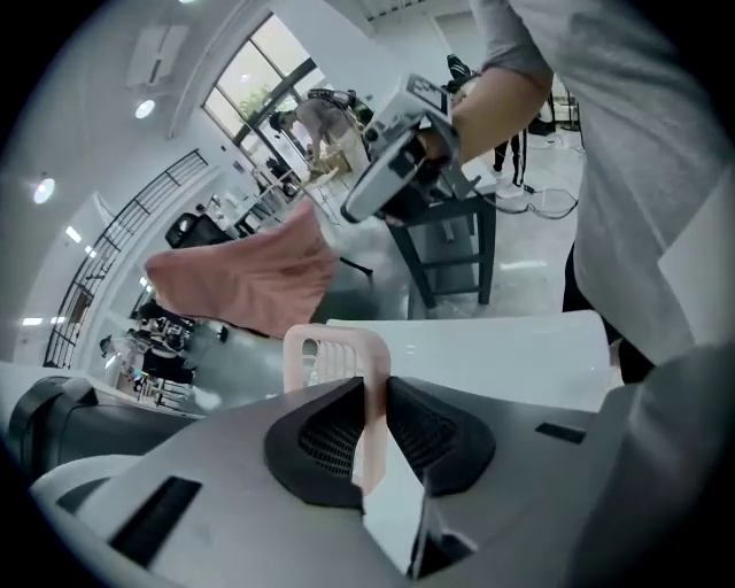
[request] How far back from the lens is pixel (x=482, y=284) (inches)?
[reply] Roughly 30.1 in
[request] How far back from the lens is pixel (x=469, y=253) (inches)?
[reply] Roughly 28.2 in
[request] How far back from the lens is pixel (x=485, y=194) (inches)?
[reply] Roughly 16.5 in
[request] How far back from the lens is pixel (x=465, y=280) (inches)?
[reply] Roughly 33.8 in
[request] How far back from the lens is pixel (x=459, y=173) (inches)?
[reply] Roughly 6.4 in
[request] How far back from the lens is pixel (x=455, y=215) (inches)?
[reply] Roughly 20.8 in
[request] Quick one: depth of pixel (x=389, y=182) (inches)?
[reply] Roughly 5.3 in
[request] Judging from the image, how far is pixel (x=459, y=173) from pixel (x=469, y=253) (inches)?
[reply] Roughly 25.7 in
